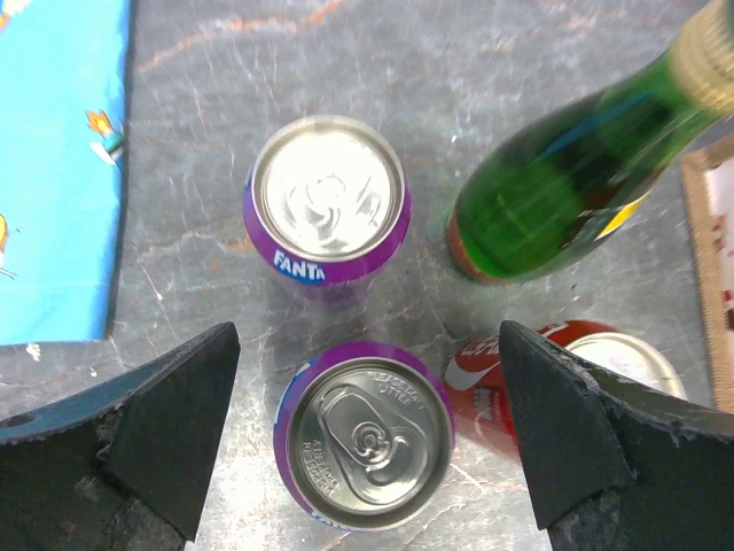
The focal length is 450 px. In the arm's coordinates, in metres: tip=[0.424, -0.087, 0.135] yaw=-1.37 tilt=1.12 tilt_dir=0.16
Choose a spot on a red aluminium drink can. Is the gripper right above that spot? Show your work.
Red aluminium drink can: pixel (475, 381)
Where the gripper would land: (365, 334)
Gap right in the picture ≈ 0.053 m
Gap up in the picture ≈ -0.016 m
Picture right, in the arm's axes = (cos(yaw), sin(yaw)) = (cos(-1.37), sin(-1.37)) = (0.199, -0.980)
Picture up, in the arm's axes = (-sin(yaw), cos(yaw)) = (0.980, 0.199)
Move = gap right × picture right + gap up × picture up = 0.053 × (0.199, -0.980) + (-0.016) × (0.980, 0.199) = (-0.005, -0.055) m
New position = tip + move = (0.424, -0.087) + (-0.005, -0.055) = (0.419, -0.142) m
Length of the move = √((-0.005)² + (-0.055)²) = 0.055 m
Lined up (within 0.02 m)? 0.055 ≥ 0.02, so no
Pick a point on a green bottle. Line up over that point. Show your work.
Green bottle: pixel (562, 184)
Where the gripper would land: (365, 334)
Gap right in the picture ≈ 0.071 m
Gap up in the picture ≈ 0.053 m
Picture right, in the arm's axes = (cos(yaw), sin(yaw)) = (cos(-1.37), sin(-1.37)) = (0.199, -0.980)
Picture up, in the arm's axes = (-sin(yaw), cos(yaw)) = (0.980, 0.199)
Move = gap right × picture right + gap up × picture up = 0.071 × (0.199, -0.980) + 0.053 × (0.980, 0.199) = (0.066, -0.059) m
New position = tip + move = (0.424, -0.087) + (0.066, -0.059) = (0.490, -0.146) m
Length of the move = √(0.066² + (-0.059)²) = 0.089 m
Lined up before the move (within 0.02 m)? 0.089 ≥ 0.02, so no
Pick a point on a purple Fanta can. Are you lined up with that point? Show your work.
Purple Fanta can: pixel (327, 200)
Where the gripper would land: (365, 334)
Gap right in the picture ≈ -0.013 m
Gap up in the picture ≈ 0.046 m
Picture right, in the arm's axes = (cos(yaw), sin(yaw)) = (cos(-1.37), sin(-1.37)) = (0.199, -0.980)
Picture up, in the arm's axes = (-sin(yaw), cos(yaw)) = (0.980, 0.199)
Move = gap right × picture right + gap up × picture up = -0.013 × (0.199, -0.980) + 0.046 × (0.980, 0.199) = (0.042, 0.022) m
New position = tip + move = (0.424, -0.087) + (0.042, 0.022) = (0.466, -0.065) m
Length of the move = √(0.042² + 0.022²) = 0.047 m
Lined up (within 0.02 m)? 0.047 ≥ 0.02, so no
